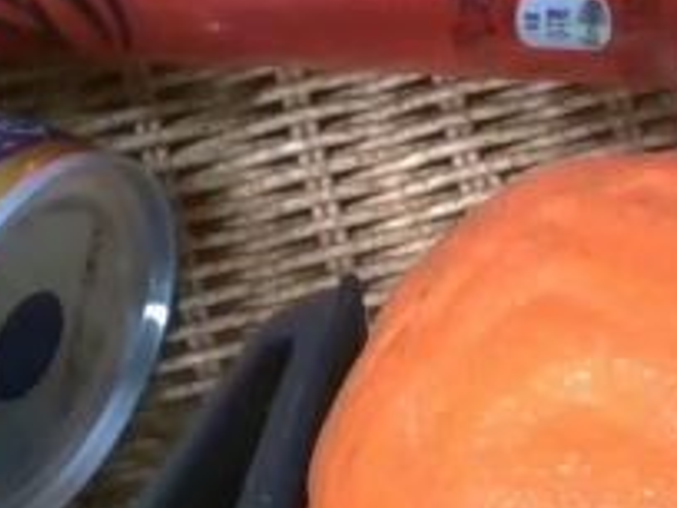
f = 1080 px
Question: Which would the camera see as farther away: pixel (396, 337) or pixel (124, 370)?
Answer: Pixel (124, 370).

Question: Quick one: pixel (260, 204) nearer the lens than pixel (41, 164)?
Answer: No.

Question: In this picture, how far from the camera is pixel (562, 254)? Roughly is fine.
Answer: About 8 centimetres.

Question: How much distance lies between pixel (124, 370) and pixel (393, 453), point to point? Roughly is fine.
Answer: About 12 centimetres.

